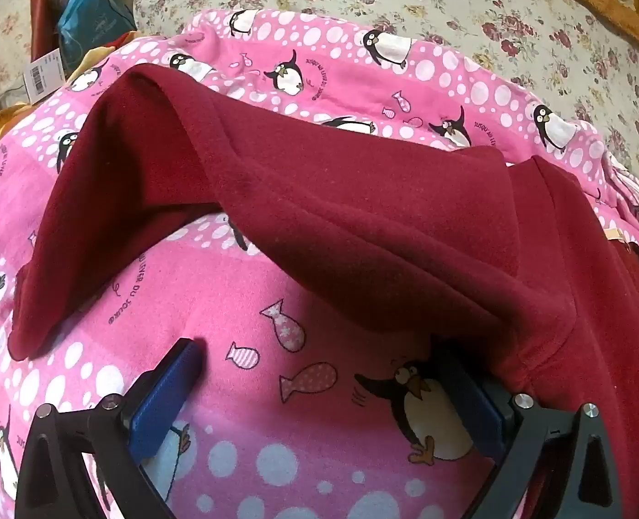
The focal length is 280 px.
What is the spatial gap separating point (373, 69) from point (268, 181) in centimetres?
23.9

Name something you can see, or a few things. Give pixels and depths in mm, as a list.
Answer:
- pink penguin-print blanket [272,412]: 85 mm

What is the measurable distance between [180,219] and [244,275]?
0.206 feet

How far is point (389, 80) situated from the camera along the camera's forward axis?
0.238 meters

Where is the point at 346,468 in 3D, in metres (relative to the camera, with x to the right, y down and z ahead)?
(0.009, 0.067, 0.072)

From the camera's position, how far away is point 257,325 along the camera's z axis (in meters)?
0.108

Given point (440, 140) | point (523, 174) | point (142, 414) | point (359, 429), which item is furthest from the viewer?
point (440, 140)

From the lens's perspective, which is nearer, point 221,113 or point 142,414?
point 142,414

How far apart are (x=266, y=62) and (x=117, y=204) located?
0.250m

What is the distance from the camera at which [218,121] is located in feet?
0.292

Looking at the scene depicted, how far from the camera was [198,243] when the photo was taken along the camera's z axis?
0.464 ft

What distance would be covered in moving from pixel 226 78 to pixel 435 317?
292 millimetres

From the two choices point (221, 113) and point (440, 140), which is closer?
point (221, 113)

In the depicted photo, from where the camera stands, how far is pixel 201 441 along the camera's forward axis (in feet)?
0.239

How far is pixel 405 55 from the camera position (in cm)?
21.9

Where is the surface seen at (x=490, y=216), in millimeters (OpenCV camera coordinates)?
(68, -17, 97)

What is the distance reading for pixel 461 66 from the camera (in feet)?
0.670

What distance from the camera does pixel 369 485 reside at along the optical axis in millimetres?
68
